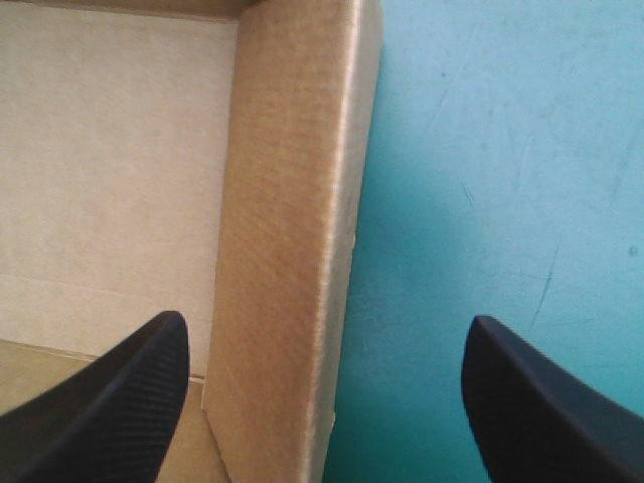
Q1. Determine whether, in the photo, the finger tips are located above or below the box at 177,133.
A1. below

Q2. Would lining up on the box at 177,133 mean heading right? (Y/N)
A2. N

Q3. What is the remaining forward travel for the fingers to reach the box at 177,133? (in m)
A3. about 0.140 meters

